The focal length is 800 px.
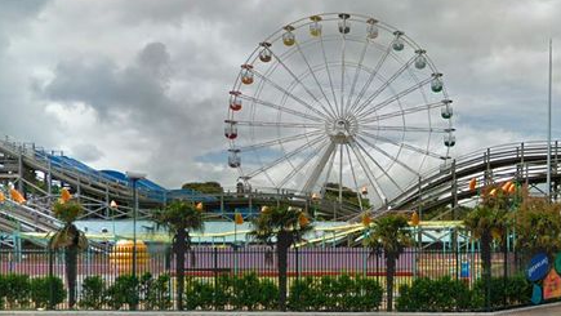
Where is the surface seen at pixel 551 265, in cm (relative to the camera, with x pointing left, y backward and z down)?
(-962, -2842, 380)

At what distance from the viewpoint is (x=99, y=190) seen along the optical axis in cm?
7886

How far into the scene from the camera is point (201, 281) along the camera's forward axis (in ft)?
88.3

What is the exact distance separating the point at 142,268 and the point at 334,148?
33258 mm

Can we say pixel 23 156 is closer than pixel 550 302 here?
No

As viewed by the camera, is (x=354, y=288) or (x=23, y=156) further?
(x=23, y=156)

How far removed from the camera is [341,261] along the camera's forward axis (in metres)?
35.3

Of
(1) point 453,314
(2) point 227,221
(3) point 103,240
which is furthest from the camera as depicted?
(2) point 227,221

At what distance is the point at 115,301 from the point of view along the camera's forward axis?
87.9ft

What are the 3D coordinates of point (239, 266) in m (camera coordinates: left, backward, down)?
(1.78, -34.65, 4.69)

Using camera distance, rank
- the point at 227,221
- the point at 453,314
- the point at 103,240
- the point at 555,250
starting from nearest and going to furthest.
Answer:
the point at 453,314, the point at 555,250, the point at 103,240, the point at 227,221

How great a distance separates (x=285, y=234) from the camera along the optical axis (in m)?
26.1

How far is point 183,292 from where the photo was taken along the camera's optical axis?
26.8 metres

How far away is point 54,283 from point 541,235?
1777cm

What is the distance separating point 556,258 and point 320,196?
141 ft

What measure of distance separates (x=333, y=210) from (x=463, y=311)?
5430 cm

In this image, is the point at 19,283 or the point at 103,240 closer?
the point at 19,283

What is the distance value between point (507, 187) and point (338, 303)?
18.6m

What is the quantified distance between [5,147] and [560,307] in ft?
199

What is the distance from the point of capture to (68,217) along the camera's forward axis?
99.3 ft

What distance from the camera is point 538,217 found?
3055cm

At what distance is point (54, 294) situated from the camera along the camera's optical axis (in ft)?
89.1

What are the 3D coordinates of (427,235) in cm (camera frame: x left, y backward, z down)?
(-1021, -5562, 538)
